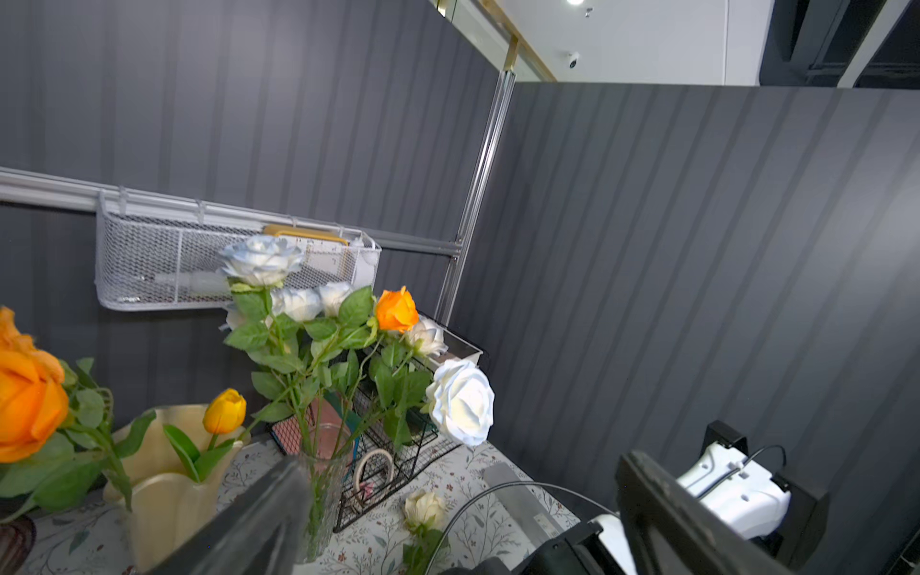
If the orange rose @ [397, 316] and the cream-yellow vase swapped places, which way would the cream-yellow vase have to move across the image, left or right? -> Right.
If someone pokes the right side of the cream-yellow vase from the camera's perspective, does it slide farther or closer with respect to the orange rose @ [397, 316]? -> Farther.
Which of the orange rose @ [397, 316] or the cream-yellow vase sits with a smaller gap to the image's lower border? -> The cream-yellow vase.
